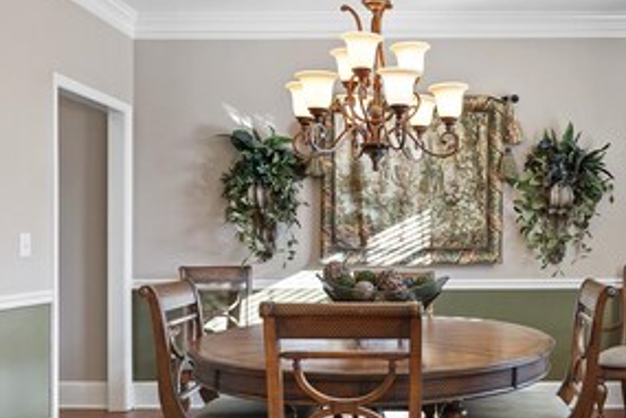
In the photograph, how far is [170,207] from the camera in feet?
16.8

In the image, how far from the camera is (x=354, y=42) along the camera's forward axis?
281cm

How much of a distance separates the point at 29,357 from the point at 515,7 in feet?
11.5

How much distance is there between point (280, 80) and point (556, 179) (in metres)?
1.99

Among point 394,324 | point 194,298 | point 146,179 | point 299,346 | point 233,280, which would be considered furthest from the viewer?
point 146,179

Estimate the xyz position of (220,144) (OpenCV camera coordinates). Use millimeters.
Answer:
(-592, -432, 5064)

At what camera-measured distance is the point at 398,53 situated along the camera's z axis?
2.88m

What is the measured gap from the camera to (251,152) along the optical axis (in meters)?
4.84

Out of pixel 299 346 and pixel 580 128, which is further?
pixel 580 128

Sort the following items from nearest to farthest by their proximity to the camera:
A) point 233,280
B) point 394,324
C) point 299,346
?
point 394,324 → point 299,346 → point 233,280

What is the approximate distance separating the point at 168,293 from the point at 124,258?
7.68 ft

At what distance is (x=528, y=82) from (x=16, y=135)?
9.95ft

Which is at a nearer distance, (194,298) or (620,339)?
(194,298)

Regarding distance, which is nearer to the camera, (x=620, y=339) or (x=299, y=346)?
(x=299, y=346)

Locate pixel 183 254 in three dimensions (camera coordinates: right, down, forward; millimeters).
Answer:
(-845, 315, 5079)

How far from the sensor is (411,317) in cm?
186

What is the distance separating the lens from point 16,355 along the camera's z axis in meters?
3.91

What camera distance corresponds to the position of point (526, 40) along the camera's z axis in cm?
469

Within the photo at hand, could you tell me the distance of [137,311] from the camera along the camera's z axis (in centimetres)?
508

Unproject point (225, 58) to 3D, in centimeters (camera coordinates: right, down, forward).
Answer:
(-56, -102, 510)

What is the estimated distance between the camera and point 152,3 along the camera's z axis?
4.94 metres

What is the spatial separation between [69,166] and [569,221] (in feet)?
11.2

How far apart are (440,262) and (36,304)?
2.37 meters
